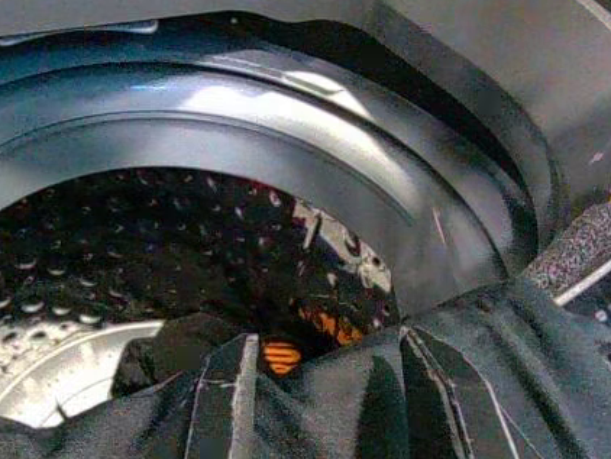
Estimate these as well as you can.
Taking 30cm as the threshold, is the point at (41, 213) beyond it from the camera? Yes
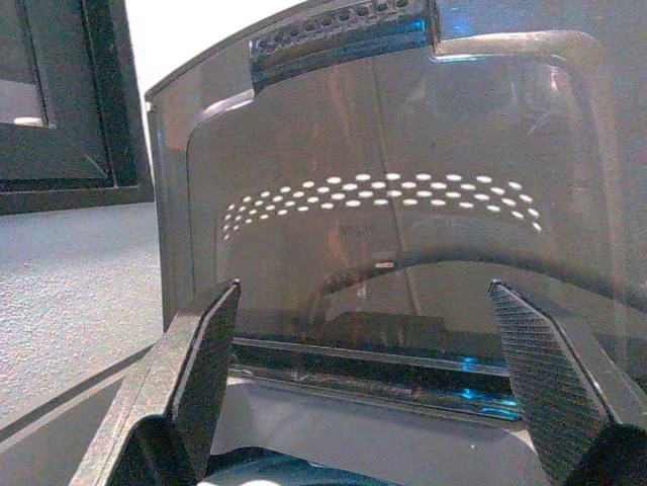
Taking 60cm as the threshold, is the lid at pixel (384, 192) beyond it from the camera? No
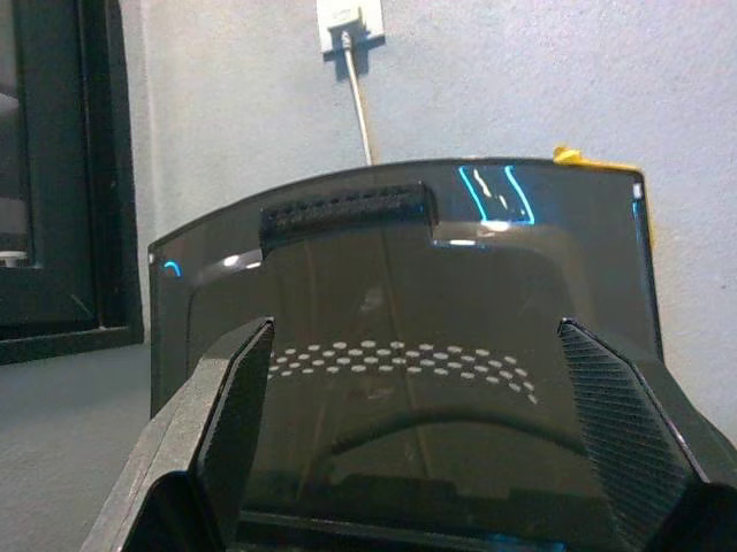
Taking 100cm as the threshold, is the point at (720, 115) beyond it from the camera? No
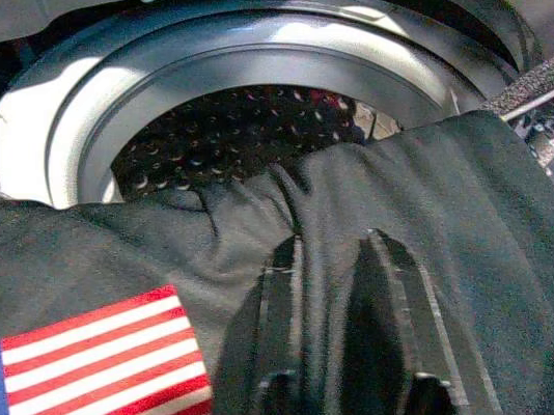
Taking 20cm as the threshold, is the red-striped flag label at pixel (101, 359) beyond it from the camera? No
